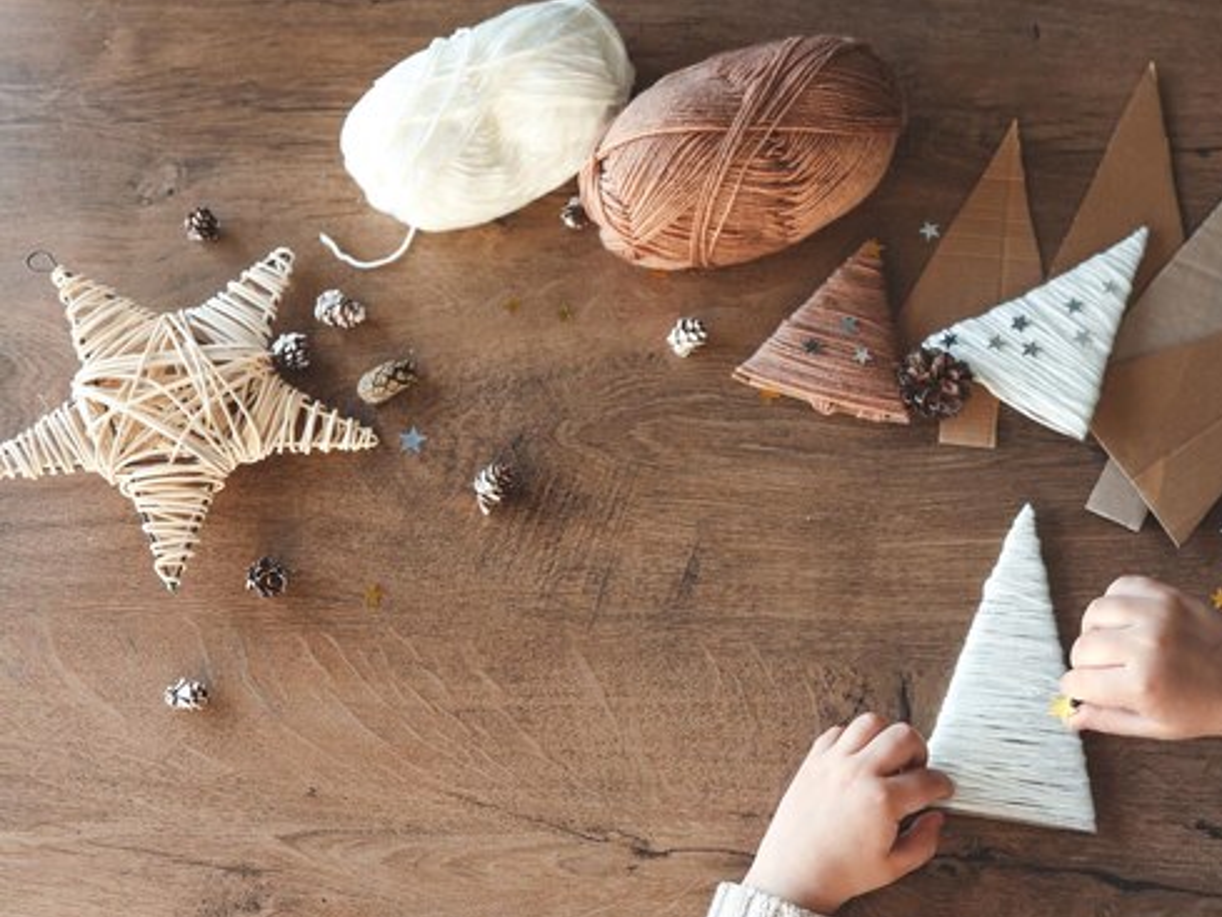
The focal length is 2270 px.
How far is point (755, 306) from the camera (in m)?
0.967
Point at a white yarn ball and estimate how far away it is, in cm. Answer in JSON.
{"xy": [488, 116], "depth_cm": 93.3}
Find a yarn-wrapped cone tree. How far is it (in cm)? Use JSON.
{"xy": [835, 348], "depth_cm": 94.3}
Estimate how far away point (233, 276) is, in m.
0.982
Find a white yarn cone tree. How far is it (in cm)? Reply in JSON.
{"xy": [1010, 703], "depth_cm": 92.0}
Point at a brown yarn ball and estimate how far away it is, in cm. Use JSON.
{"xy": [743, 153], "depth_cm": 91.2}
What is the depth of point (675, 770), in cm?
93.4
